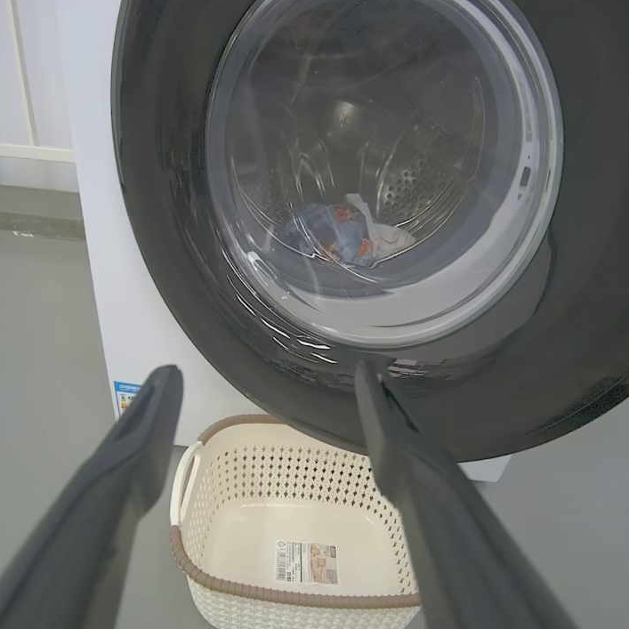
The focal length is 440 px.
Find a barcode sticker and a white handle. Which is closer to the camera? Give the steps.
Barcode sticker: at (304, 560), depth ≈ 52.9 cm
White handle: at (189, 456), depth ≈ 47.4 cm
Compare the depths: 47.4 < 52.9
Closer to the camera: white handle
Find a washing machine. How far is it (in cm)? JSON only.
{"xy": [280, 133], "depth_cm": 46.2}
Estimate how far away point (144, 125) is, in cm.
39.6
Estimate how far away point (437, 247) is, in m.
0.49
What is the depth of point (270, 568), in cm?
51.8
